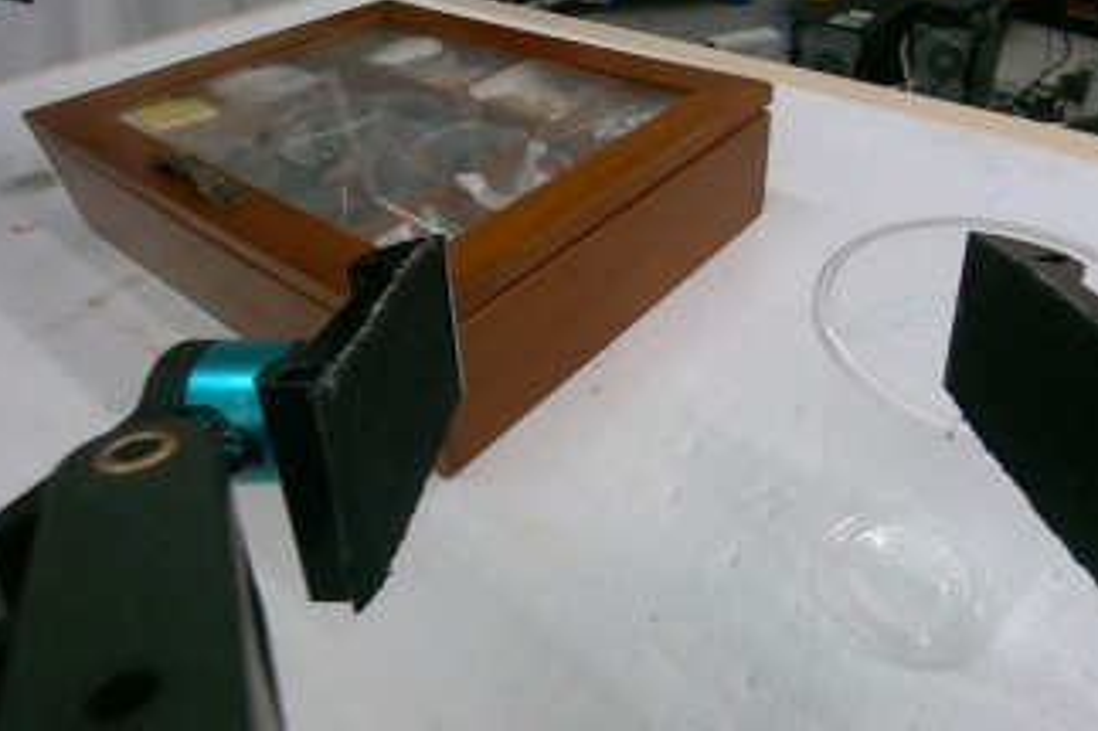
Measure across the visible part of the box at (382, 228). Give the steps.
Actual size ~ 27.6 cm
Edges: (47, 155), (668, 291)
Size in the image = sqrt((668 - 47)**2 + (291 - 155)**2) = 636 px
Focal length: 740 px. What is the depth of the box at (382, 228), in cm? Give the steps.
Distance from the camera = focal length * actual size / size in the image = 740 * 27.6 / 636 = 32.1 cm
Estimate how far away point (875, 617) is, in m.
0.189
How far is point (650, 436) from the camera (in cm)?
24.2
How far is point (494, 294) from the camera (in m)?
0.218
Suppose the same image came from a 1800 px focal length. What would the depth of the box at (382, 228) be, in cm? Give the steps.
Distance from the camera = focal length * actual size / size in the image = 1800 * 27.6 / 636 = 78.1 cm
